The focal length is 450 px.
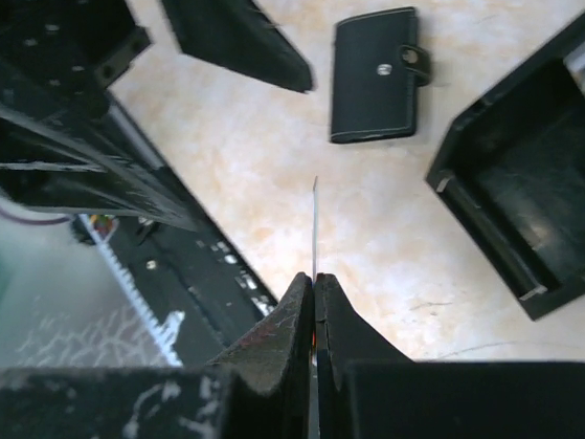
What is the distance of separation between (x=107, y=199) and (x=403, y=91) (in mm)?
249

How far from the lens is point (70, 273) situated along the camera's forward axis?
22.48 inches

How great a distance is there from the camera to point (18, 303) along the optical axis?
2.047 ft

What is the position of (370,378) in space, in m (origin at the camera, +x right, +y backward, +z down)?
(0.006, -0.033, 0.012)

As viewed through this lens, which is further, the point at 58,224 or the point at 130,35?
the point at 58,224

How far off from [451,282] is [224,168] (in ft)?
0.82

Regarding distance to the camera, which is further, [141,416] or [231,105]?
[231,105]

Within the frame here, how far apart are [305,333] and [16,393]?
2.53 inches

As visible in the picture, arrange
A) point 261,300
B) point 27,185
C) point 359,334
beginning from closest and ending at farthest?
point 359,334, point 27,185, point 261,300

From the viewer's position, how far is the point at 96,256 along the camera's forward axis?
55.0 centimetres

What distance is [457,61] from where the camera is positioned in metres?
0.34

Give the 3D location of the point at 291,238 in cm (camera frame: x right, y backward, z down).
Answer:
(0.0, -41.0, 1.7)

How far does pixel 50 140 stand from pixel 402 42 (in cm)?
27.8

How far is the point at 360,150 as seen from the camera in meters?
0.38

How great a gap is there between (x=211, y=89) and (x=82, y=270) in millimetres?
269

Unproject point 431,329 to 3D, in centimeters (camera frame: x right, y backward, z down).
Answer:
(10.5, -33.3, 8.3)

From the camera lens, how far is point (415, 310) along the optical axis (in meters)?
0.34

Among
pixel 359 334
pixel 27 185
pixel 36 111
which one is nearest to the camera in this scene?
pixel 359 334

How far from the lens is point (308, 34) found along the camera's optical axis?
424 millimetres

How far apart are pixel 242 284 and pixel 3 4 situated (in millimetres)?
303

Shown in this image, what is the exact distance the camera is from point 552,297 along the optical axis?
24.4 cm

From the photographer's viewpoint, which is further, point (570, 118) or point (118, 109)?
point (118, 109)

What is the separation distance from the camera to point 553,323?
28.8 cm
